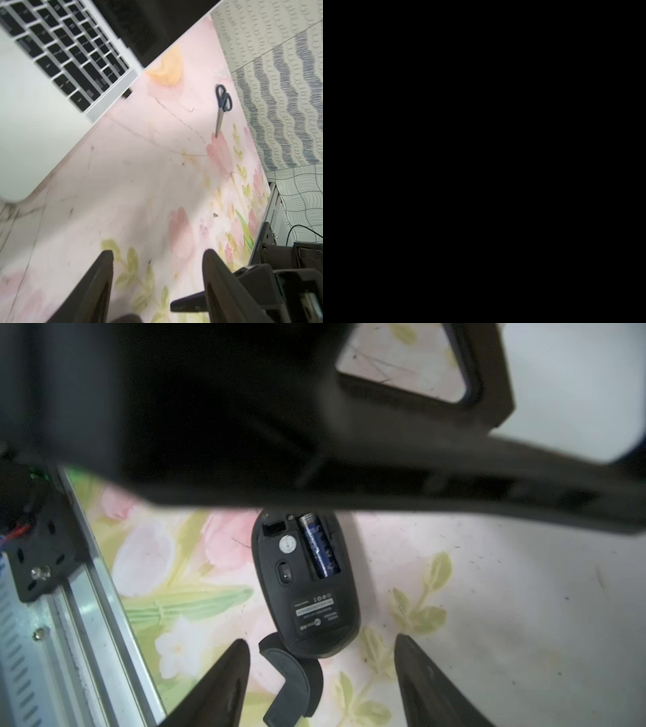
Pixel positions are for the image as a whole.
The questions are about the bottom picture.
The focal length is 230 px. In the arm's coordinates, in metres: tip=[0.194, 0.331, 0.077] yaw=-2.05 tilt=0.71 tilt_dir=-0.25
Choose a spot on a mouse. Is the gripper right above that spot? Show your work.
Mouse: at (303, 581)
Spot straight below the gripper: (334, 628)
Error right in the picture ≈ -0.017 m
Error up in the picture ≈ 0.025 m
Picture right, in the arm's axes = (cos(yaw), sin(yaw)) = (cos(-2.05), sin(-2.05)) = (-0.461, -0.887)
Picture up, in the arm's axes = (-sin(yaw), cos(yaw)) = (0.887, -0.461)
Move = error right × picture right + error up × picture up = -0.017 × (-0.461, -0.887) + 0.025 × (0.887, -0.461) = (0.030, 0.004) m
Target = tip + move = (0.194, 0.331) + (0.030, 0.004) = (0.224, 0.335) m
Length of the move = √(0.030² + 0.004²) = 0.030 m
Lined up (within 0.02 m)? 0.030 ≥ 0.02, so no
